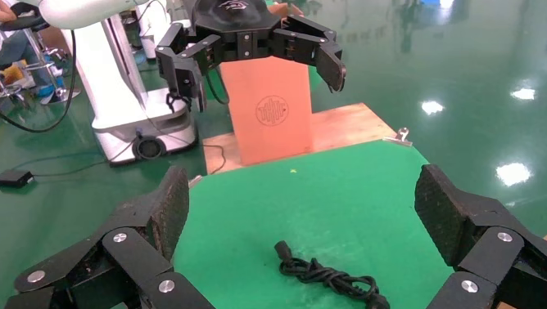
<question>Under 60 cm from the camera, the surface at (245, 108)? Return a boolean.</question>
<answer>False</answer>
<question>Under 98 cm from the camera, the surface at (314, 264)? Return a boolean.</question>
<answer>True</answer>
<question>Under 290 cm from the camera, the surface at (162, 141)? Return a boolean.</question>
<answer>True</answer>
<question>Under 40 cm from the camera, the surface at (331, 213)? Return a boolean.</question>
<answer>False</answer>
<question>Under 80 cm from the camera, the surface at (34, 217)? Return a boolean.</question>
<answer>False</answer>
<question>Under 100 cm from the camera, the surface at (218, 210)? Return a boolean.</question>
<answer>True</answer>
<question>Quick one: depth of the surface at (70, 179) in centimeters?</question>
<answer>193</answer>
